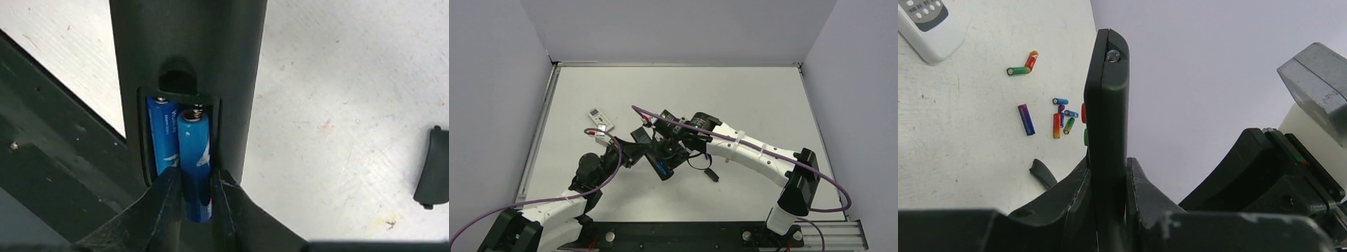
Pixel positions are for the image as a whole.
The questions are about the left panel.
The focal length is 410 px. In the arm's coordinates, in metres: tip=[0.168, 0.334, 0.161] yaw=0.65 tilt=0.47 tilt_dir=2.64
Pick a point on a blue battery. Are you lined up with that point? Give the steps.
Blue battery: pixel (196, 155)
Where the gripper would land: (194, 173)
Error right in the image ~ 0.001 m
Error up in the image ~ 0.012 m
Image right, in the arm's axes = (cos(yaw), sin(yaw)) = (cos(0.65), sin(0.65)) = (0.796, 0.605)
Image up, in the arm's axes = (-sin(yaw), cos(yaw)) = (-0.605, 0.796)
Move = error right * image right + error up * image up = 0.001 * (0.796, 0.605) + 0.012 * (-0.605, 0.796) = (-0.006, 0.010) m
New position = tip + move = (0.168, 0.334) + (-0.006, 0.010) = (0.162, 0.344) m
Distance to move = sqrt((-0.006)**2 + 0.010**2) = 0.012 m
Lined up (within 0.02 m)? 0.012 < 0.02, so yes
